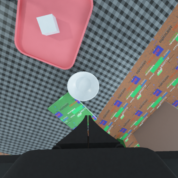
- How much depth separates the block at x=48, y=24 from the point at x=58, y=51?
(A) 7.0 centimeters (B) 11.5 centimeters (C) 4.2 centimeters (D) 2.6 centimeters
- A
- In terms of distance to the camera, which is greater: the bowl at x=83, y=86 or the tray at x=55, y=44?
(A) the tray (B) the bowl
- B
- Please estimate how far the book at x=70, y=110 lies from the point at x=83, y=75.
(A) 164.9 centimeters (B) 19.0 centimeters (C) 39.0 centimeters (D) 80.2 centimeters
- B
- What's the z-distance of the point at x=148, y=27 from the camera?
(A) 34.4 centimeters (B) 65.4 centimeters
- A
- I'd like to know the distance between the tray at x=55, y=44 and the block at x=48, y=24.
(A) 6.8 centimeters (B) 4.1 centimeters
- A
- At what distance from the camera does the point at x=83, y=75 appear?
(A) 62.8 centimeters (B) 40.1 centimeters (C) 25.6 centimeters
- B
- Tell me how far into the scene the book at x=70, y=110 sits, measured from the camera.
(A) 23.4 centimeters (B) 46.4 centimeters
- B
